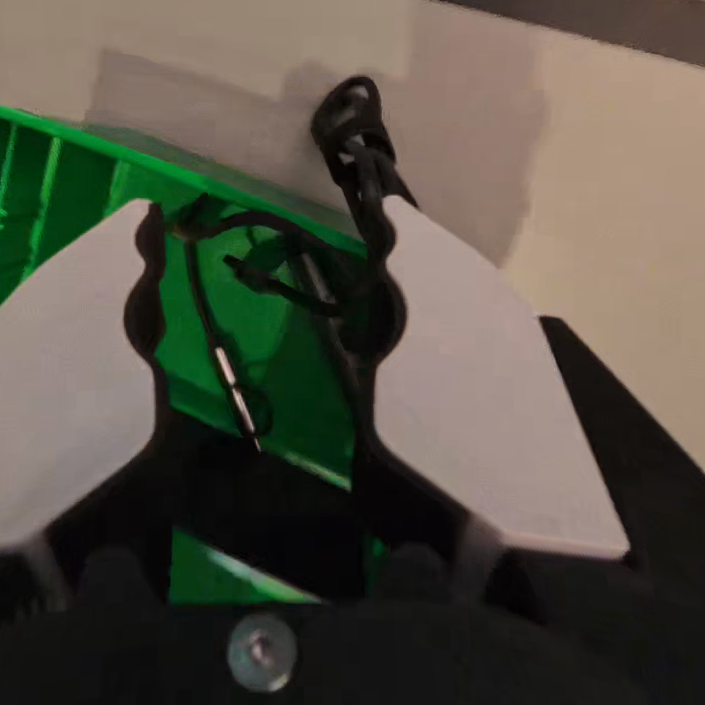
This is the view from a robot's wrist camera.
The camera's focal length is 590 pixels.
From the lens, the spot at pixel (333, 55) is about 9.8in away.
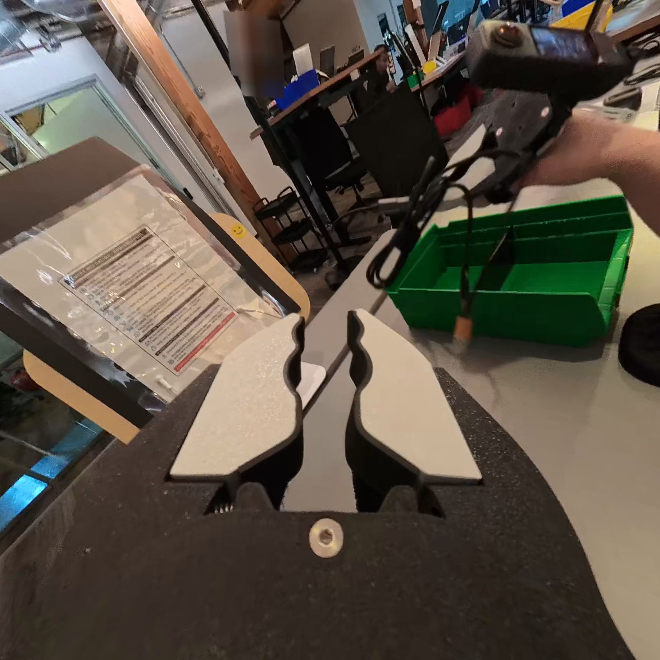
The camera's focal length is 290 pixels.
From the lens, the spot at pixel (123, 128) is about 131.7in away.
